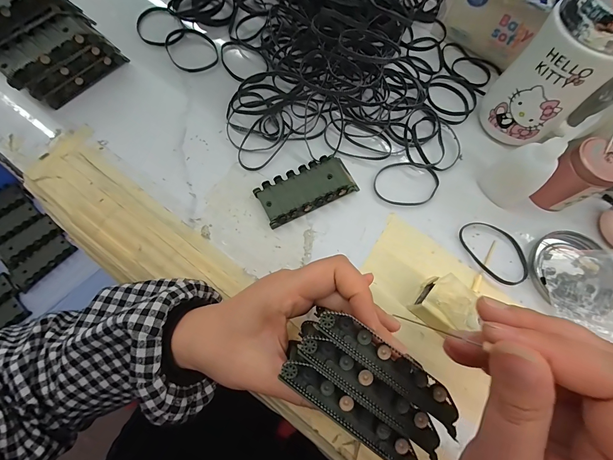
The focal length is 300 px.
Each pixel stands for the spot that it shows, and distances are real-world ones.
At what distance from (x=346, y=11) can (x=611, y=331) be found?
43.4 centimetres

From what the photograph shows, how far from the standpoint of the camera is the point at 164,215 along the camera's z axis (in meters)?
0.29

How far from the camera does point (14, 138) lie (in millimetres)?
312

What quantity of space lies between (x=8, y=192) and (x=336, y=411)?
0.65m

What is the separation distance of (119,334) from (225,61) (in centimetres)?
31.3

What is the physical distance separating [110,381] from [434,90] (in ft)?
1.39

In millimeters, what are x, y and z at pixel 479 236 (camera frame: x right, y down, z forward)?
(170, 6, 299)

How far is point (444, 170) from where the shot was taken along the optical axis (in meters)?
0.32

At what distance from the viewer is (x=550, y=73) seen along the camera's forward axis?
0.26 m

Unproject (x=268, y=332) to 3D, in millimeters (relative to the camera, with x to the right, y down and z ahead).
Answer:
(-23, 62, 184)

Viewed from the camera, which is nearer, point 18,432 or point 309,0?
point 18,432

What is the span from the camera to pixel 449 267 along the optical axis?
28.6 centimetres

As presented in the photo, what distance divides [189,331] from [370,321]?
0.384 feet

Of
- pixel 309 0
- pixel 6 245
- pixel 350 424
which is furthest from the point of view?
pixel 6 245

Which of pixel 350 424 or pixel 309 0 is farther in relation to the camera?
pixel 309 0

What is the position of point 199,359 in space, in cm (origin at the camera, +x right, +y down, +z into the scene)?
(-6.6, 8.0, 18.7)

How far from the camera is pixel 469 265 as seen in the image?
28.6cm

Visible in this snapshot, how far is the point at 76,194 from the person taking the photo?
0.29 meters

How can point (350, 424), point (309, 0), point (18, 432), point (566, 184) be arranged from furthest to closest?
point (309, 0)
point (566, 184)
point (18, 432)
point (350, 424)

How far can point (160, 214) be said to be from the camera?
0.29 m

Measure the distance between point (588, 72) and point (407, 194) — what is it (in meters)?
0.17

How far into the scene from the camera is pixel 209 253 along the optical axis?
0.28 m

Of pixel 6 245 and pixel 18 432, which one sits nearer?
pixel 18 432
